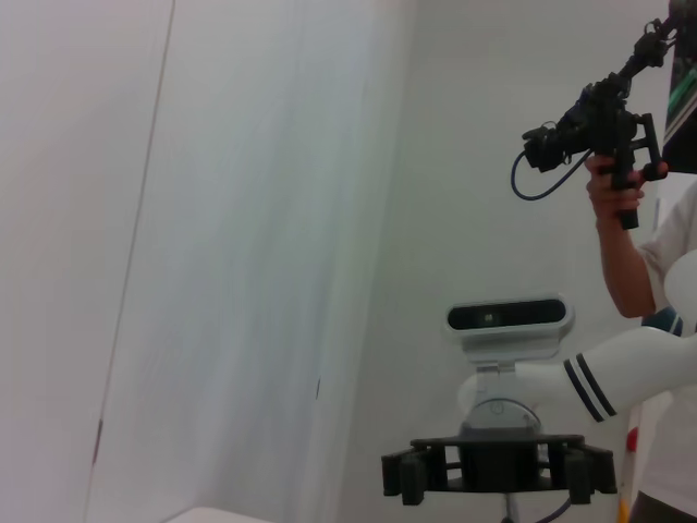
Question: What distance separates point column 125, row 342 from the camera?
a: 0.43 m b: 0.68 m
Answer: b

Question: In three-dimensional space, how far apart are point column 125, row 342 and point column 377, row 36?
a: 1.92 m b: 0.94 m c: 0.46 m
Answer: b

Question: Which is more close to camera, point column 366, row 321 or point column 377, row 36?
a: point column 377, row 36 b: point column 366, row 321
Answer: a

